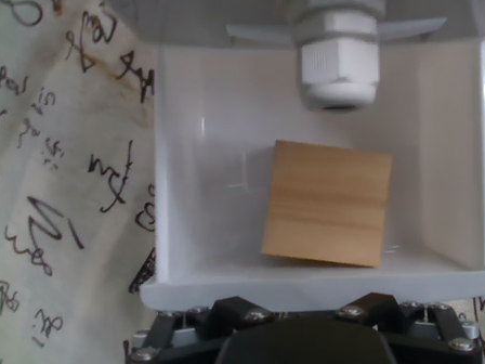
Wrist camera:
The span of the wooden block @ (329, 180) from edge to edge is fifty-six millimetres.
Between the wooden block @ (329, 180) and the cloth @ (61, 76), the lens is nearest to the wooden block.
